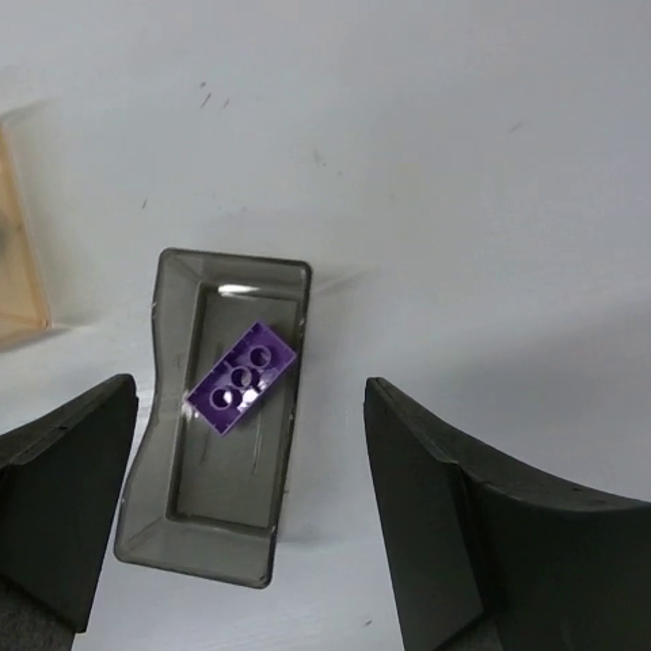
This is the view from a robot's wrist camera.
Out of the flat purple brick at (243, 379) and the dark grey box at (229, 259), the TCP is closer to the dark grey box.
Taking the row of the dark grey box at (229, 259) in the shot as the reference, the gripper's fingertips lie below it.
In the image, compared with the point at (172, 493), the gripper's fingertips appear higher.
